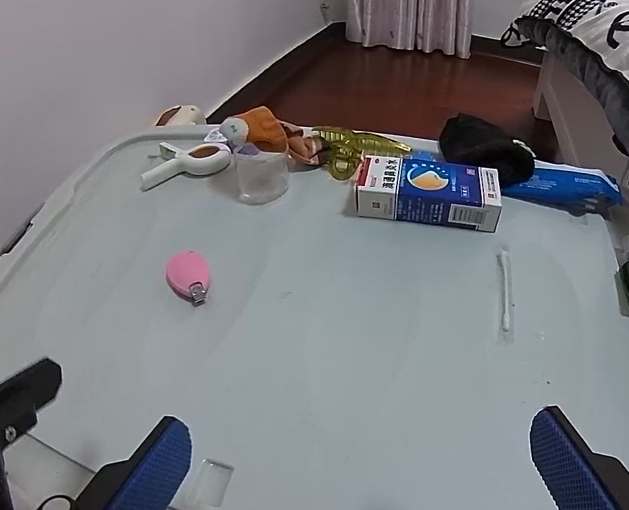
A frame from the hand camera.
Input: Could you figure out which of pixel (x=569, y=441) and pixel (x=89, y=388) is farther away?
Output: Pixel (x=89, y=388), by depth.
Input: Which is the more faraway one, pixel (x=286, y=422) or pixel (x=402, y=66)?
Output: It's pixel (x=402, y=66).
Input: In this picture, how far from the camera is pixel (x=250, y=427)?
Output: Roughly 22.4 centimeters.
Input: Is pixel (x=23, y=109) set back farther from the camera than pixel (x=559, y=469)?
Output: Yes.
